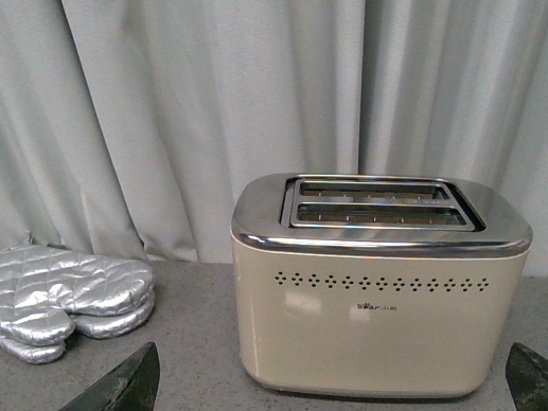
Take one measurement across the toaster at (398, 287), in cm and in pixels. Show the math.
Physical size: about 23.1 cm
Edges: (235, 281), (514, 292)
Apparent size = sqrt((514 - 235)^2 + (292 - 281)^2) = 279 px
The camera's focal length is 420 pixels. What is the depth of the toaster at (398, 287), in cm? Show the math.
Depth = focal length * physical size / apparent size = 420 * 23.1 / 279 = 34.8 cm
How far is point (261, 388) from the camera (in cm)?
42.9
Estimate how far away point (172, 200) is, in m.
0.59
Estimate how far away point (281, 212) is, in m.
0.37
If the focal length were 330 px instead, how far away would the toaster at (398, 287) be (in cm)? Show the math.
Depth = focal length * physical size / apparent size = 330 * 23.1 / 279 = 27.3 cm
